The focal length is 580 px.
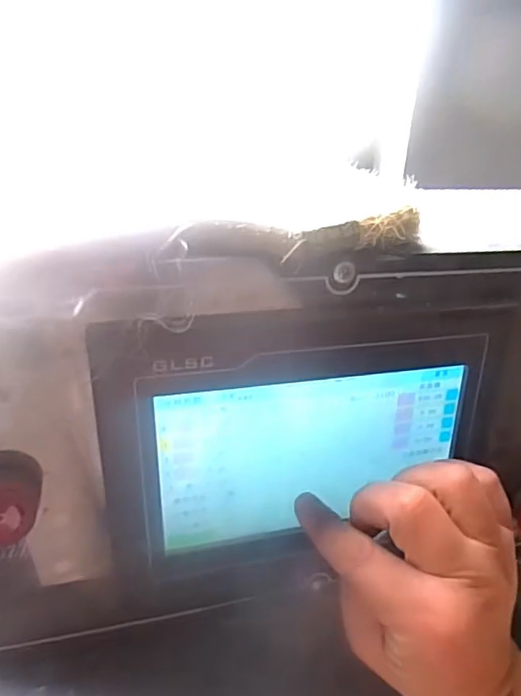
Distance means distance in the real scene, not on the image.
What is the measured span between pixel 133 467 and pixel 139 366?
1.99 inches

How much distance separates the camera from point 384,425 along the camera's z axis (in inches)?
11.46

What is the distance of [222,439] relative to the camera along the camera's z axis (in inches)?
10.66

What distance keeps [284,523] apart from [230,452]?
53mm

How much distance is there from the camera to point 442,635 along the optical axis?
22.4 cm

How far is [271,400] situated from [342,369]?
3.7 centimetres

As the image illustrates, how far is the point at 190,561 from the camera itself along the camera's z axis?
28.7 centimetres

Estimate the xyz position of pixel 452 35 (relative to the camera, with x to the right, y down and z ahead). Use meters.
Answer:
(0.267, -0.432, 0.810)

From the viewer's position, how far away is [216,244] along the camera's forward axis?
23.5 cm

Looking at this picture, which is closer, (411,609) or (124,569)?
(411,609)

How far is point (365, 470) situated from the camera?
0.297 meters

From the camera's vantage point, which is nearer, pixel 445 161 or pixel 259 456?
pixel 259 456

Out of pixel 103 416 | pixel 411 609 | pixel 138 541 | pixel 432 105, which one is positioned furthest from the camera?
pixel 432 105

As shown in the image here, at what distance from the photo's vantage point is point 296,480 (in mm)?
289

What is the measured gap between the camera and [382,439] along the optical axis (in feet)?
0.966

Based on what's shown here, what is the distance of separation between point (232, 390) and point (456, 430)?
0.417 ft

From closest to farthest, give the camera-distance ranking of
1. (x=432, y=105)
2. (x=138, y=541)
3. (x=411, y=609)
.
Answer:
1. (x=411, y=609)
2. (x=138, y=541)
3. (x=432, y=105)

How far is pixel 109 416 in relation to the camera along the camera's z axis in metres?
0.251

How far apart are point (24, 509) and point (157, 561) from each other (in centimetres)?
7.0

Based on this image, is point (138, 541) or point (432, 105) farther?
point (432, 105)

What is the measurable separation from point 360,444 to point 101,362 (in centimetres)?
13.4

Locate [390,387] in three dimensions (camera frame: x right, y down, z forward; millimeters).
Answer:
(65, 20, 284)

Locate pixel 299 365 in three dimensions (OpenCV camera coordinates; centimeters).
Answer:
(1.8, 0.8, 26.4)
